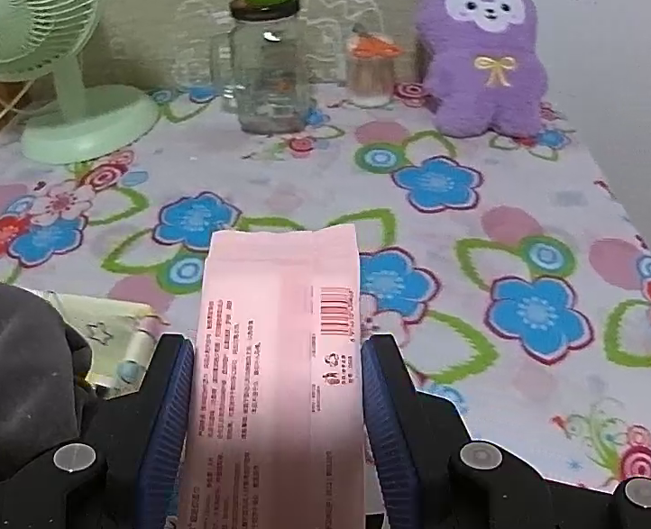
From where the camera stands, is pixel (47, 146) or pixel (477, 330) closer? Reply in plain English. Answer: That's pixel (477, 330).
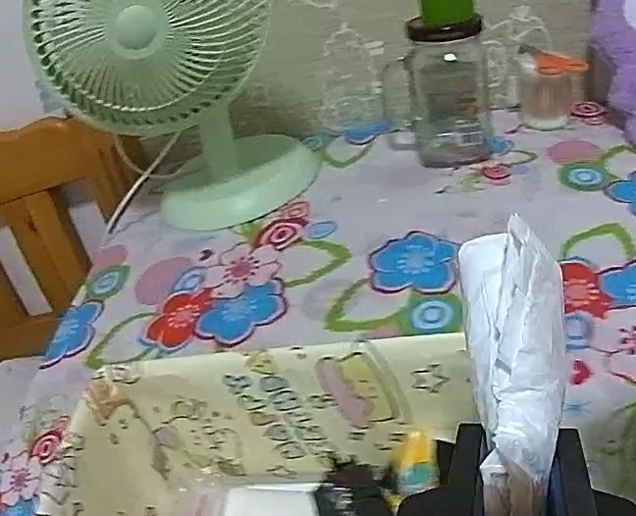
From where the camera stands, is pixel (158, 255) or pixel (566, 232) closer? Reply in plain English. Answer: That's pixel (566, 232).
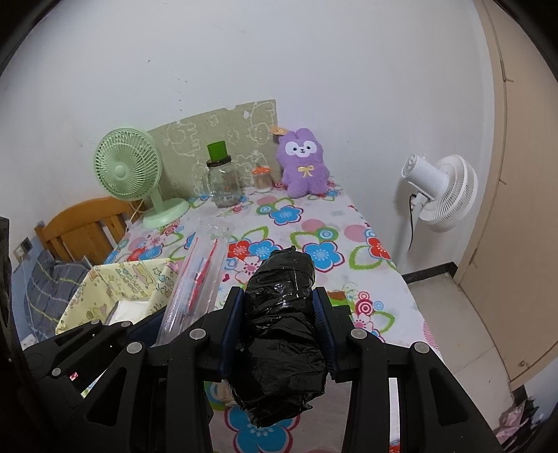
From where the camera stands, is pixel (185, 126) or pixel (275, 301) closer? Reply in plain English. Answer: That's pixel (275, 301).
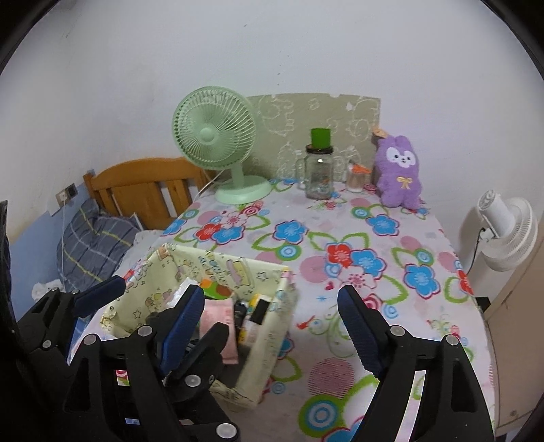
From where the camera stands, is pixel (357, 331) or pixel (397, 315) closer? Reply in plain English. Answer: That's pixel (357, 331).
